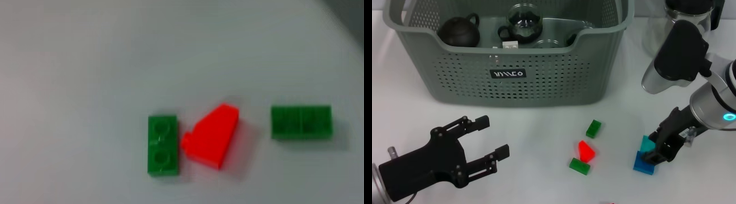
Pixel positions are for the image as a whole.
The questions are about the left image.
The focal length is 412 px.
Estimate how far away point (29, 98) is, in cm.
24.1
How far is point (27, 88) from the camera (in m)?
0.243
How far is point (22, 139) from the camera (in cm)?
23.4
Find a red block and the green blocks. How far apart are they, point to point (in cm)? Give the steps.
Red block: at (211, 135), depth ~ 21.7 cm
Green blocks: at (163, 144), depth ~ 22.3 cm
Gap across the image ~ 2.7 cm
Depth gap = 22.3 - 21.7 = 0.6 cm
Distance = sqrt(gap across the image**2 + depth gap**2) = sqrt(2.7**2 + 0.6**2) = 2.8 cm
